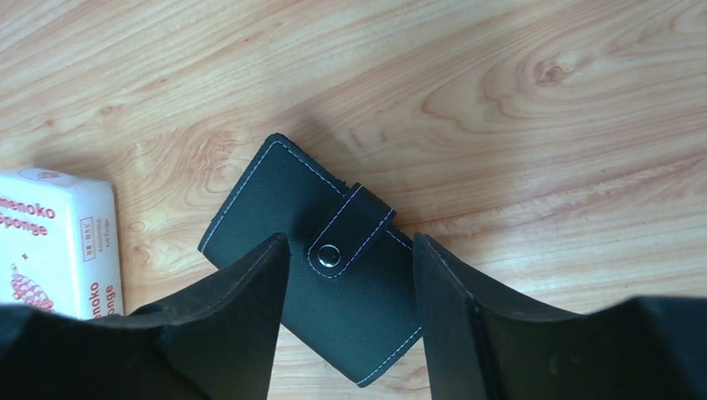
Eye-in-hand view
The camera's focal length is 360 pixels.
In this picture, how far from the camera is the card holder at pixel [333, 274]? 151 mm.
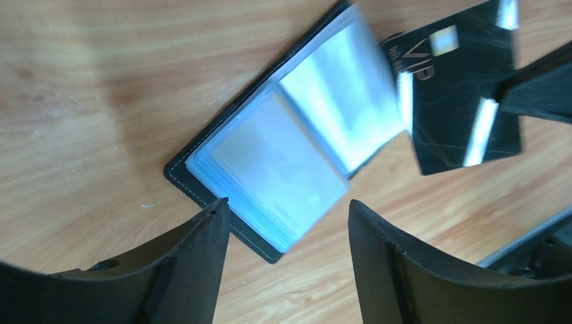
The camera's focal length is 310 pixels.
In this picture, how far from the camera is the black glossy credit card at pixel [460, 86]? 156 mm.
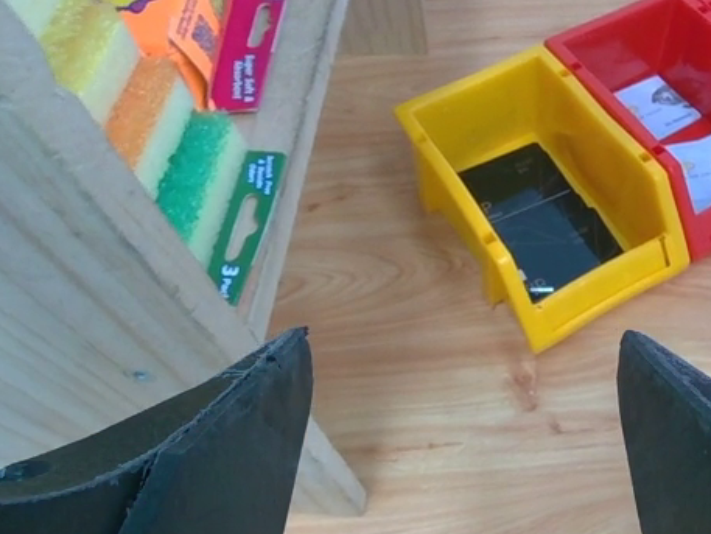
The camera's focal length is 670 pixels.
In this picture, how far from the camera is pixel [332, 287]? 477 mm.
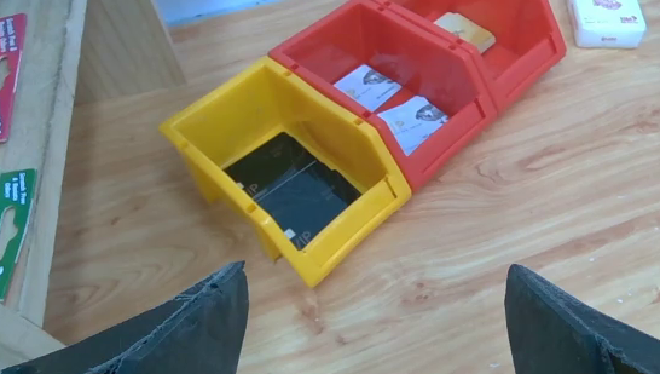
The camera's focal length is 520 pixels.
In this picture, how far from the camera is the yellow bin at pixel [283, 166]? 501 mm.
